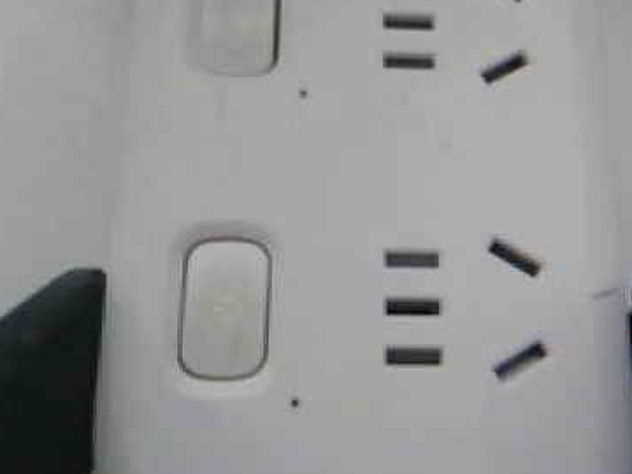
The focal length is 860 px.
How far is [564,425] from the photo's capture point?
113 millimetres

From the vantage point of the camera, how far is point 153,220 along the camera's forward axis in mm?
118

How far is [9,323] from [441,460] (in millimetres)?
55

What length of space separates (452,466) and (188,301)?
0.130 feet

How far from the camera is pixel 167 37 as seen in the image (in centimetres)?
12.3

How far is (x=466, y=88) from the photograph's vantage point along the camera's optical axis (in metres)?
0.12

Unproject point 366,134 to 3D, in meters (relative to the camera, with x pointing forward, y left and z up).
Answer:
(0.120, -0.007, 0.014)

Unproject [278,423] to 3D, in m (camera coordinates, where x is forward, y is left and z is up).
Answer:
(0.113, 0.005, -0.023)

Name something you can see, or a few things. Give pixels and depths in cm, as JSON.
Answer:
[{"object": "end switch", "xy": [225, 306], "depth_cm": 11.6}]

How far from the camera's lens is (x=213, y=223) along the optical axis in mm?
118

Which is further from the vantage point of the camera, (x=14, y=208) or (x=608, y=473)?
(x=14, y=208)

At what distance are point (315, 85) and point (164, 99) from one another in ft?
0.07

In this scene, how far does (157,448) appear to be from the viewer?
0.370 feet

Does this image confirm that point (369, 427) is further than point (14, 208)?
No

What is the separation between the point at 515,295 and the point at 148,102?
57 millimetres

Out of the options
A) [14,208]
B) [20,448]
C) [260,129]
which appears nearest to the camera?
[20,448]

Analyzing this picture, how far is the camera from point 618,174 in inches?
5.82

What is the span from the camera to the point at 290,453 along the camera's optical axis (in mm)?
112
